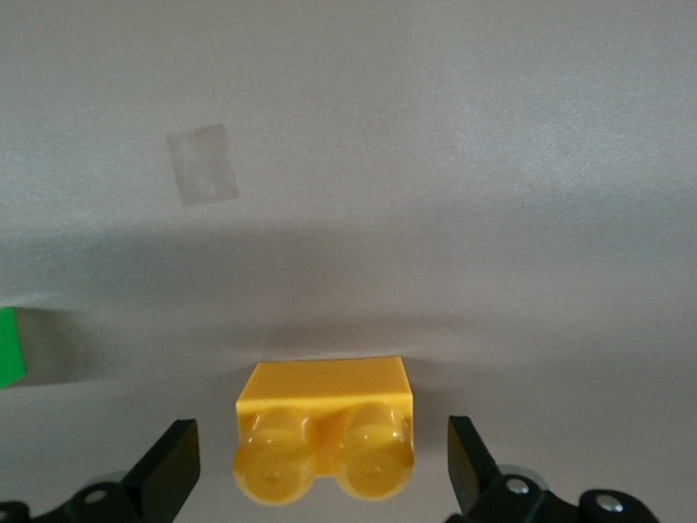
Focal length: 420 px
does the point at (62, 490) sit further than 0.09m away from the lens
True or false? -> True
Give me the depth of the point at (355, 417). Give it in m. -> 0.144m
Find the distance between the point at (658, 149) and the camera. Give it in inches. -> 6.8in
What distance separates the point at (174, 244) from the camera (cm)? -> 17.3cm
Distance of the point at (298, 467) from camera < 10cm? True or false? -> False
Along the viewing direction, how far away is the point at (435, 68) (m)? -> 0.167m
